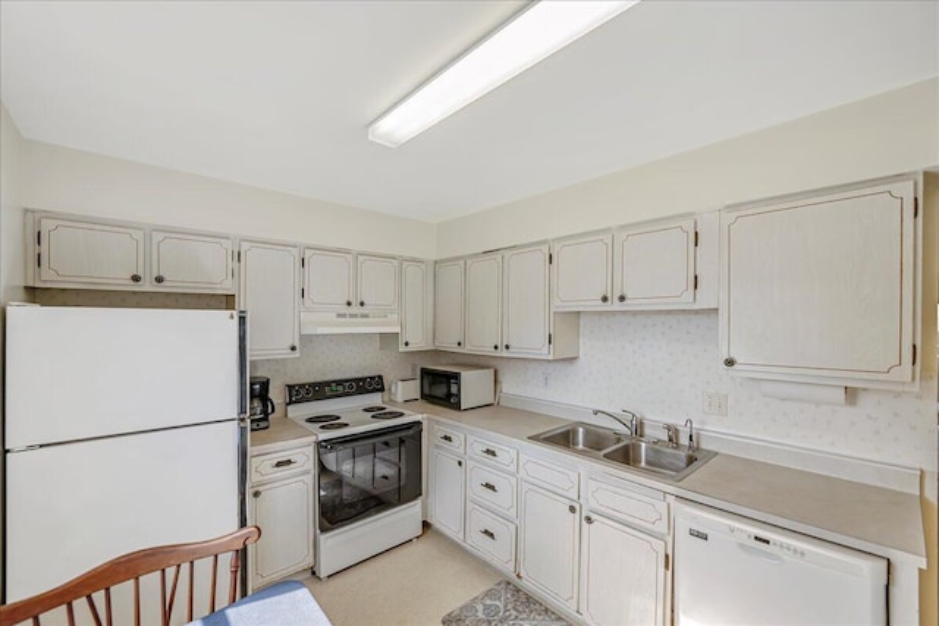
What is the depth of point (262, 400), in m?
2.57
